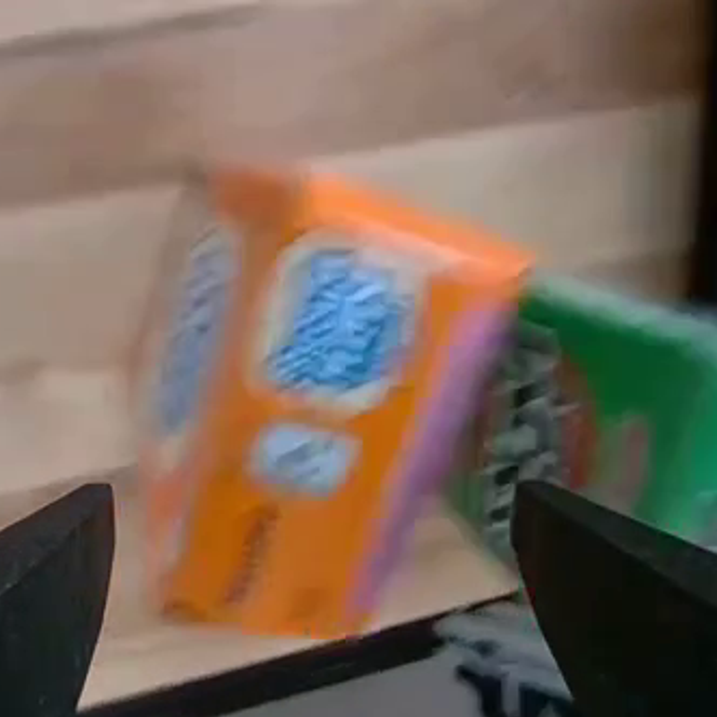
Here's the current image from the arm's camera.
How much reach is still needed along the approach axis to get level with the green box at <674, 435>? 0.027 m
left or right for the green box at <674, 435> Right
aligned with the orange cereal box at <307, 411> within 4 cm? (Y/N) Y
